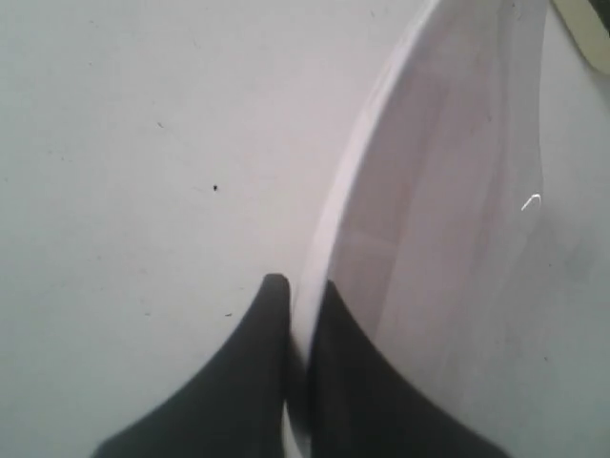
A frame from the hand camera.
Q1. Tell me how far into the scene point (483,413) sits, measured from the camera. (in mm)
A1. Roughly 315 millimetres from the viewpoint.

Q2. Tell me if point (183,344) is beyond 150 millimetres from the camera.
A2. Yes

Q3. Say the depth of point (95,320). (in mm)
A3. About 219 millimetres from the camera.

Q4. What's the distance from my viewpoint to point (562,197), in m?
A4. 0.36 metres from the camera.

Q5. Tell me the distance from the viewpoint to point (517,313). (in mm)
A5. Approximately 333 millimetres.

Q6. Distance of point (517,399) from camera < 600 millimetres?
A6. Yes

